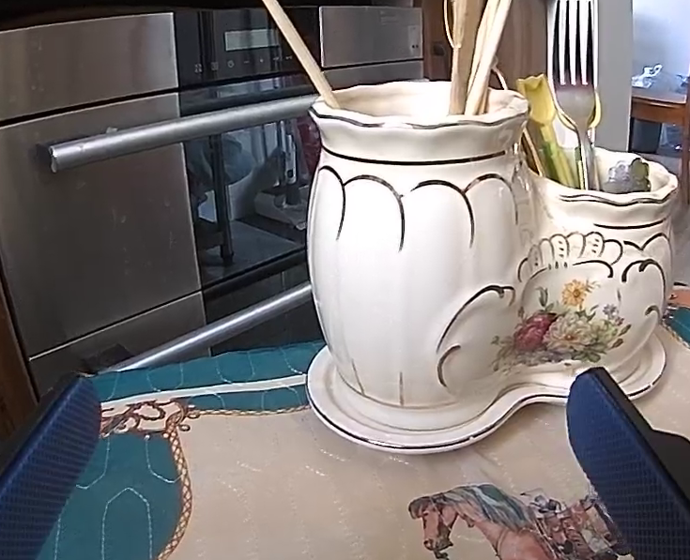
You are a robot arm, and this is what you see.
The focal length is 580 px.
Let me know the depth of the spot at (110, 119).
0.470 m
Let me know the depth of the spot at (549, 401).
0.256 m
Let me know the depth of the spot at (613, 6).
1.012 m
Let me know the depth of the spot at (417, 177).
0.192 m
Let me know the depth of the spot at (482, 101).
0.228 m
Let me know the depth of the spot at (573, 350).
0.241 m
